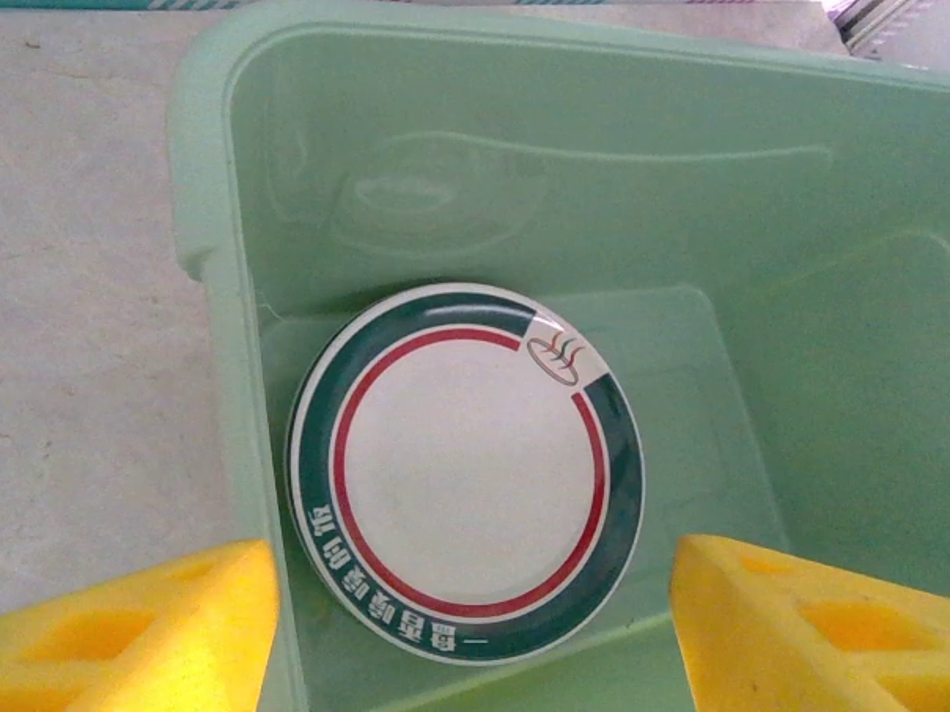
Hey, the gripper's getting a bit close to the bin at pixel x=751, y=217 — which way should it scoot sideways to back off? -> left
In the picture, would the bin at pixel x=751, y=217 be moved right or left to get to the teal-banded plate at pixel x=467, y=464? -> left
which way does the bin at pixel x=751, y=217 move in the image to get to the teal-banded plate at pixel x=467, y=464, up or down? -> down
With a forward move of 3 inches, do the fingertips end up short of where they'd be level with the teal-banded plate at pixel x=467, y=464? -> yes
